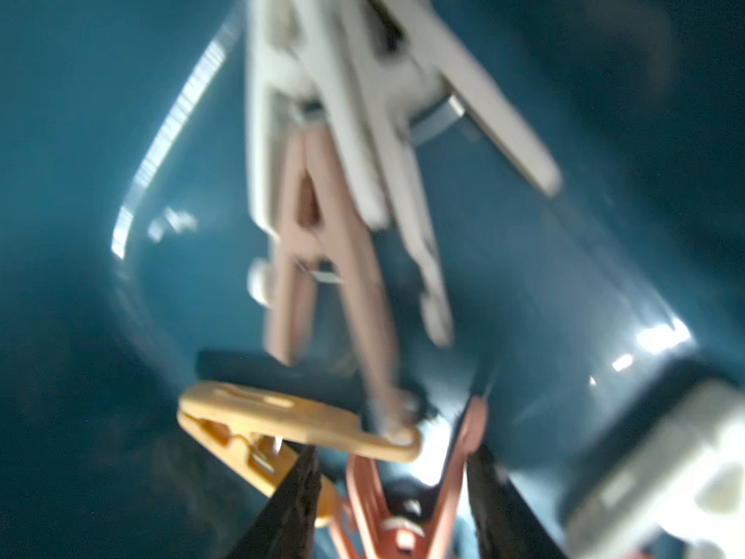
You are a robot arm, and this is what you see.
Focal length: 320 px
- As seen by the hand camera, should the hand move up or down to line up on the salmon clothespin located at <389, 533>?
- Down
